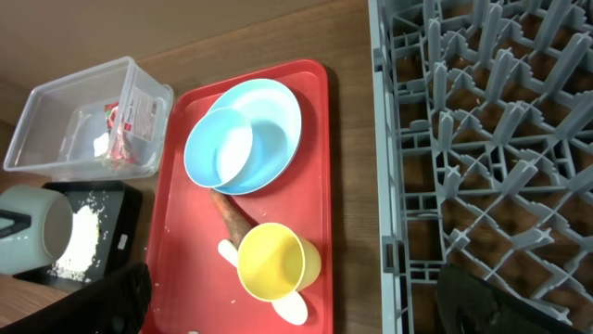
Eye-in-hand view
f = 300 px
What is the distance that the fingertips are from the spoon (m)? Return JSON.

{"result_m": 0.288}

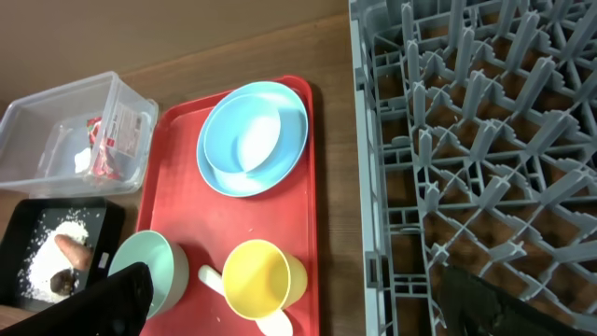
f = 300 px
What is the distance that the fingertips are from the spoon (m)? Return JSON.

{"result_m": 0.295}

